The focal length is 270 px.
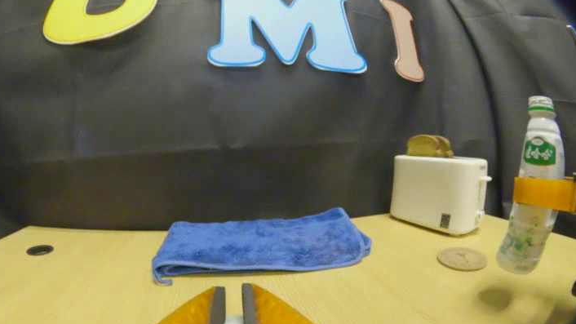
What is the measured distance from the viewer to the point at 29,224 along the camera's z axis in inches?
15.05

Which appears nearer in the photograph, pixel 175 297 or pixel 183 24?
pixel 175 297

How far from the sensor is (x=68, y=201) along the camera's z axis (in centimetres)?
41.1

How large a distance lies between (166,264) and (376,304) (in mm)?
275

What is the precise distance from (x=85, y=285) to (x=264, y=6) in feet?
2.32

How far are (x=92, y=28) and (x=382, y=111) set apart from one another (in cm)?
71.4

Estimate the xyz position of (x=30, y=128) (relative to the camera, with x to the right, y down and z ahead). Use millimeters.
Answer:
(-551, -101, 357)

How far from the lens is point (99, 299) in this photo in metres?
0.21

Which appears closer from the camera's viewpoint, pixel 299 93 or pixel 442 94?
pixel 299 93

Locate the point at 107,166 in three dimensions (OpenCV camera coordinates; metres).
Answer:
(-0.358, 0.006, 0.431)

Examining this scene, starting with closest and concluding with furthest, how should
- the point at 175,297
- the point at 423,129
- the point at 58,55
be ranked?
the point at 175,297, the point at 58,55, the point at 423,129

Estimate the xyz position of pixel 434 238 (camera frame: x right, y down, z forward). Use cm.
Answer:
(30.3, 16.1, 44.2)

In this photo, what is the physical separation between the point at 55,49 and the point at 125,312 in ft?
2.07

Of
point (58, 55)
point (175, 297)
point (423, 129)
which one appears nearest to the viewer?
point (175, 297)

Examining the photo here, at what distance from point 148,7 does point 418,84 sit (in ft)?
2.34

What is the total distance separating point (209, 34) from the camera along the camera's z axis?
0.48 metres

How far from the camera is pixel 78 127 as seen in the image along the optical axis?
0.40m

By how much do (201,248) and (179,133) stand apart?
25.9cm

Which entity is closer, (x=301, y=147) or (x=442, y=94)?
(x=301, y=147)

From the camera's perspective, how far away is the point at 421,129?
0.64m

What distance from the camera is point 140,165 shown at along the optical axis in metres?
0.45

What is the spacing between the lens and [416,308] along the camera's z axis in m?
0.23

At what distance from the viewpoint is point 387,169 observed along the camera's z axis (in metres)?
0.61
